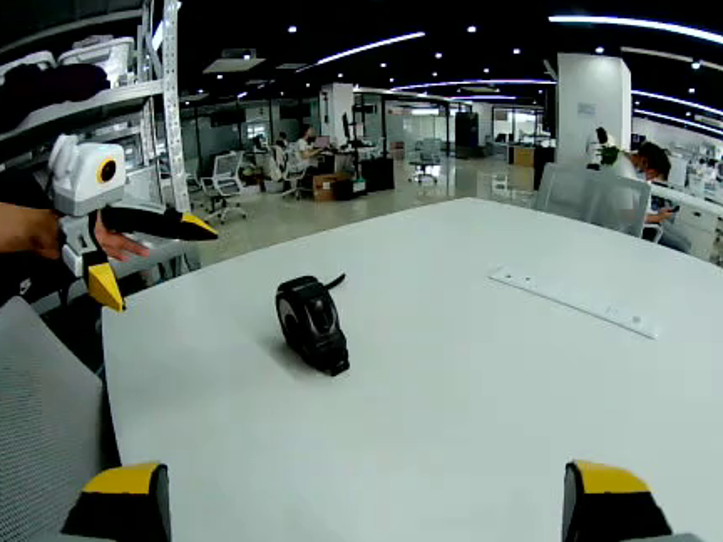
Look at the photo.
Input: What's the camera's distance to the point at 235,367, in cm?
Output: 37.3 cm
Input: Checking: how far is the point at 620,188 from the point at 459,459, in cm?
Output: 117.5 cm
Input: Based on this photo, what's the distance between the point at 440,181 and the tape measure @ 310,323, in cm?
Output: 528.7 cm
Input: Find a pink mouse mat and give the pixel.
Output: No pink mouse mat in view, so I can't say.
